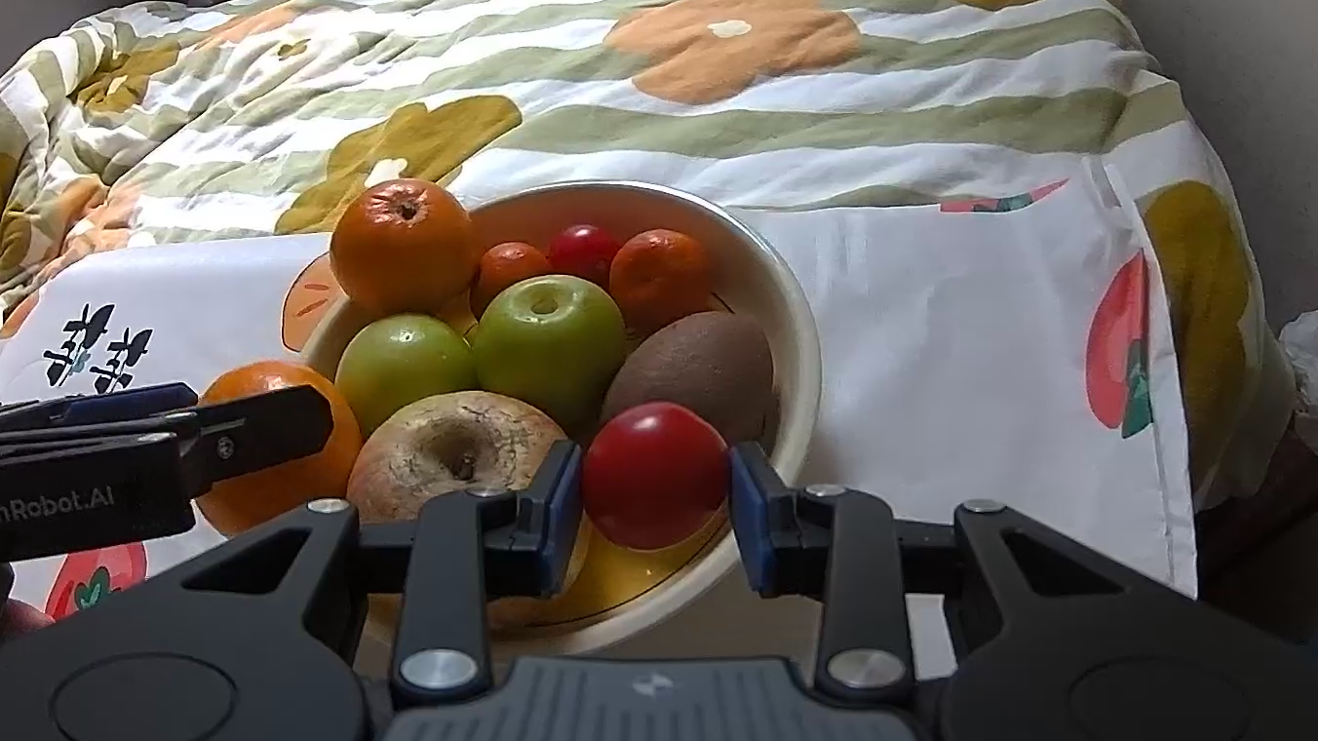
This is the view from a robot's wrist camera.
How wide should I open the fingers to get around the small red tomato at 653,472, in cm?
3.0
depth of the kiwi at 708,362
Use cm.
22.9
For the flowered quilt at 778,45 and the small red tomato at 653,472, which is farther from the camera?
flowered quilt
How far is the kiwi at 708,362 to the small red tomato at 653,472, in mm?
97
